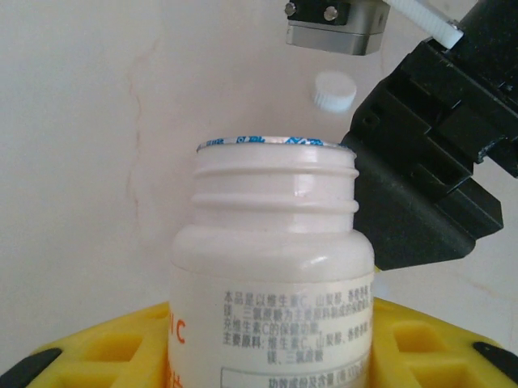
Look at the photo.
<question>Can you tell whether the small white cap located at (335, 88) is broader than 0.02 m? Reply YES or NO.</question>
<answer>YES.</answer>
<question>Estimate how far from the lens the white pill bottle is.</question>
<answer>0.051 m.</answer>
